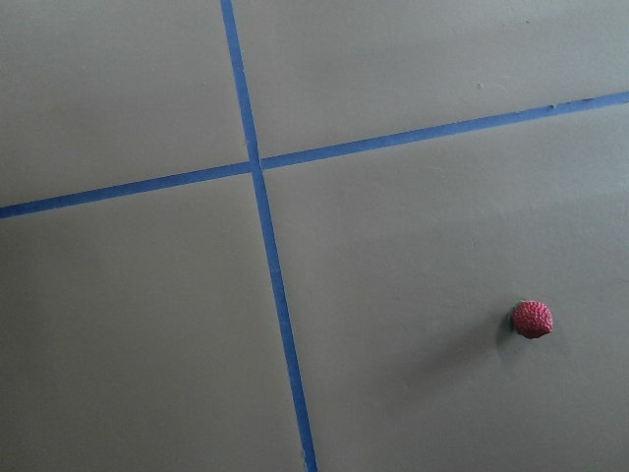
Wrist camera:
Operator: I'd like the distance from the camera to the spot at (211, 213). No need to be exact.
Robot: about 0.40 m
Operator: I'd like the distance from the camera to the spot at (171, 87). No need to be exact.
Robot: about 0.40 m
Operator: I'd like the distance from the camera to the spot at (44, 326). No need to be exact.
Robot: about 0.39 m
Operator: I'd like the distance from the camera to the spot at (467, 241). No need to be exact.
Robot: about 0.39 m
Operator: I'd like the distance from the camera to the spot at (556, 38). No need to be exact.
Robot: about 0.40 m
